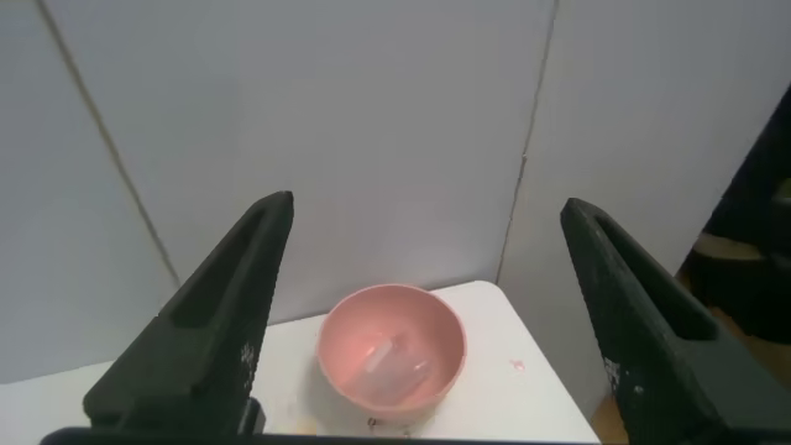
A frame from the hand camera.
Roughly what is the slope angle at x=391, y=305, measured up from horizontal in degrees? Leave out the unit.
65
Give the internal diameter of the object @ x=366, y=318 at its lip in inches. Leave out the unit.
5.3
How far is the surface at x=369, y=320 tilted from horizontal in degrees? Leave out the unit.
58
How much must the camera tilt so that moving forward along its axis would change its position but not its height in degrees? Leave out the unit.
38
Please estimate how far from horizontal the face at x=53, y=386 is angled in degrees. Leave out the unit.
0
